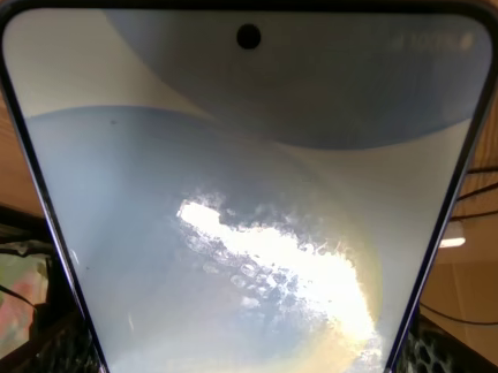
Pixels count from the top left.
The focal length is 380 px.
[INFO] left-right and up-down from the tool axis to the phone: left by 0.000 m; up by 0.056 m
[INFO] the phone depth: 0.061 m
